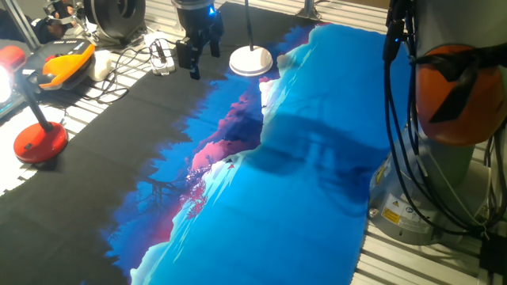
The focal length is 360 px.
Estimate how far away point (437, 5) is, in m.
0.460
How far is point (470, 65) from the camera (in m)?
0.459
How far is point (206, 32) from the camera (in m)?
0.767
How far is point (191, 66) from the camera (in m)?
0.755
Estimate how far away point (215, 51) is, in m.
0.847
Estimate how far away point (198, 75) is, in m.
0.794
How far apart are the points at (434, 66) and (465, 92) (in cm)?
5.1
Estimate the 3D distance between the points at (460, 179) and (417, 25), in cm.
30.4
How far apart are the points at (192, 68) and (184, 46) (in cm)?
6.3
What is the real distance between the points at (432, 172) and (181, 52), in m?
0.529
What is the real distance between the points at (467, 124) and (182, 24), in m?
0.536
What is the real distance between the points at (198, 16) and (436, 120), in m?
0.463
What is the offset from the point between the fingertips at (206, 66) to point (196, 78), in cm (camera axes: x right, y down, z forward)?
-1.7, 3.3, -3.2
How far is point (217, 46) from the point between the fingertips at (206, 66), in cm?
5.3
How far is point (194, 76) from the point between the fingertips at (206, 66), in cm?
5.7
